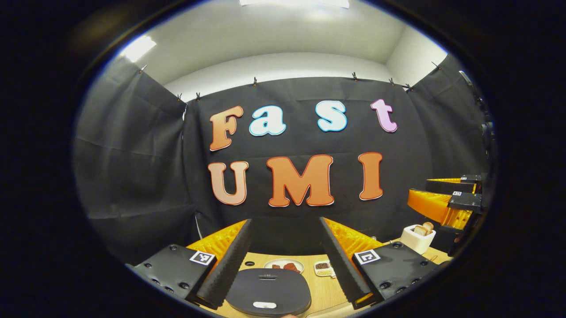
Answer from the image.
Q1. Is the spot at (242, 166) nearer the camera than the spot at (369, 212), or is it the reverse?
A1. The spot at (369, 212), it seems.

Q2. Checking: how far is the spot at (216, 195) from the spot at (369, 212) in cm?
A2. Roughly 98.3 cm.

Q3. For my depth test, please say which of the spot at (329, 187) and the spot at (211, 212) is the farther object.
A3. The spot at (211, 212), it's more distant.

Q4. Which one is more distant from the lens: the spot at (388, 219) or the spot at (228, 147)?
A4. Probably the spot at (228, 147).

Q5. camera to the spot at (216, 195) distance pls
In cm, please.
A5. About 87.5 cm from the camera.

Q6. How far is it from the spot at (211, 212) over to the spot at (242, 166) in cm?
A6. It's about 52.1 cm.

